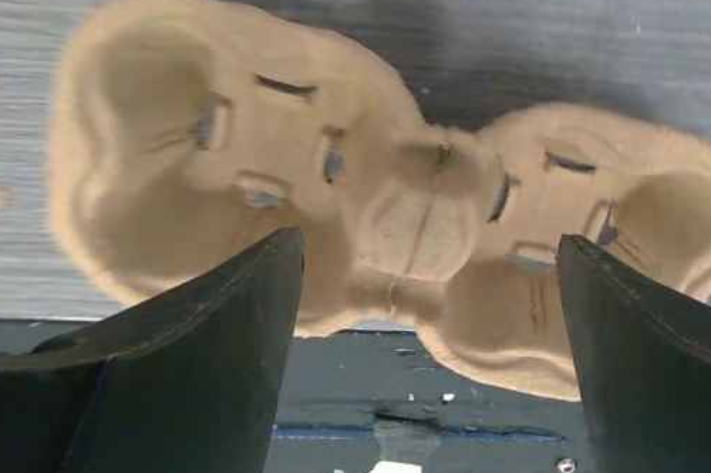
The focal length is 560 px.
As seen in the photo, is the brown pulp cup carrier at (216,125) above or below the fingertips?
Above
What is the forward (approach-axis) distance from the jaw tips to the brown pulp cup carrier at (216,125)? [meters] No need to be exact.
0.06 m
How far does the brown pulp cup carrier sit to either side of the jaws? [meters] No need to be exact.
Left 0.08 m
